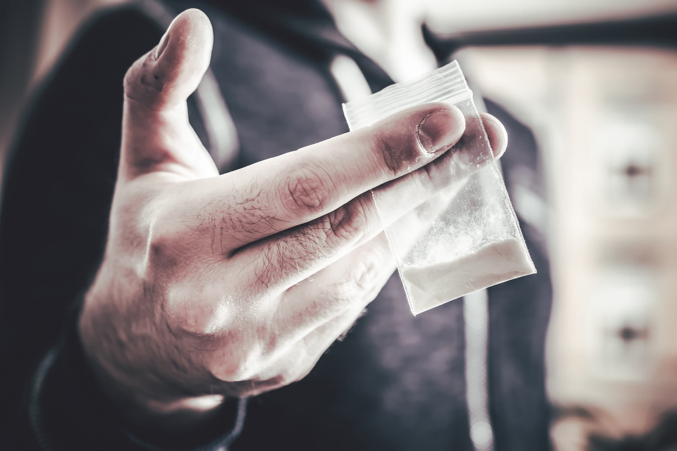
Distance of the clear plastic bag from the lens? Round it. Approximately 13 cm
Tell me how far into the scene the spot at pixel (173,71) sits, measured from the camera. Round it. Approximately 12 cm
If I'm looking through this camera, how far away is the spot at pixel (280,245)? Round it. Approximately 12 cm
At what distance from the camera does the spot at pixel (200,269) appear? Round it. Approximately 12 cm
